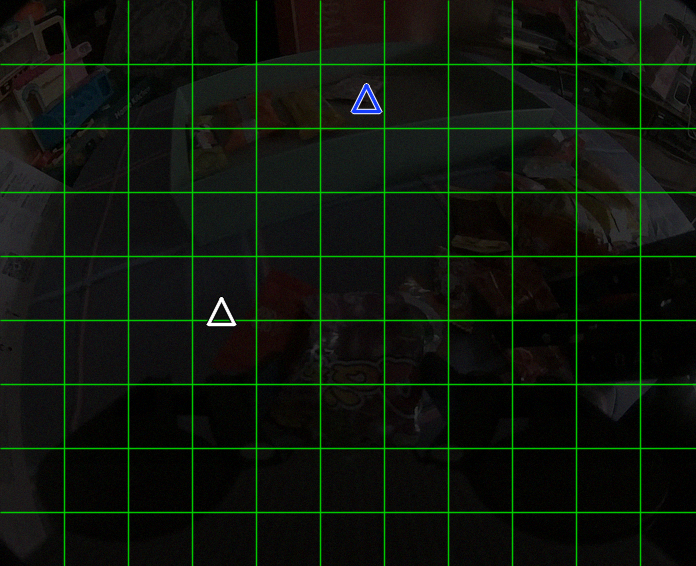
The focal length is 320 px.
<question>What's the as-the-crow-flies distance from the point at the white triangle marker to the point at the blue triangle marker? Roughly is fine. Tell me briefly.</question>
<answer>Somewhere around 12 in.</answer>
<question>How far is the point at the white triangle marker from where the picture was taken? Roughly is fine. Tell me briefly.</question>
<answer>Maybe 8 in.</answer>
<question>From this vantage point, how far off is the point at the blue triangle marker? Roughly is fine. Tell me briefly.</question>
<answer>About 14 in.</answer>
